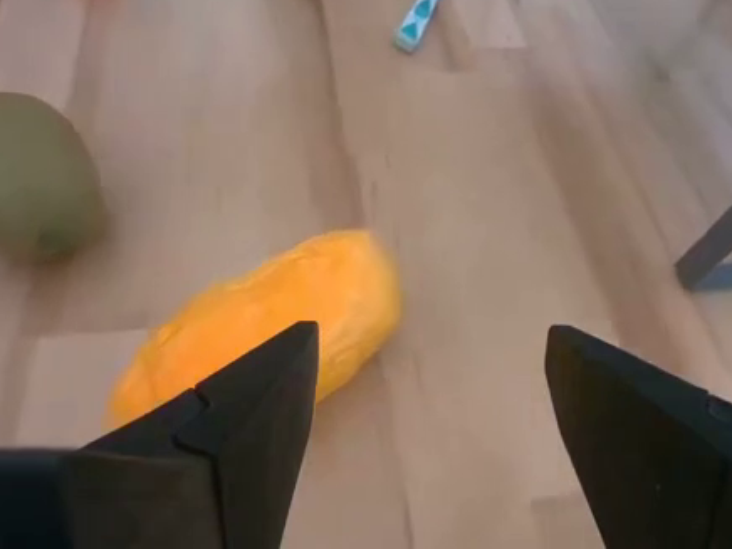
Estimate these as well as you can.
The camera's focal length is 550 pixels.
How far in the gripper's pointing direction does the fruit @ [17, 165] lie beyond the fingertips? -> 0.098 metres.
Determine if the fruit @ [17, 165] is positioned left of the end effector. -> Yes.
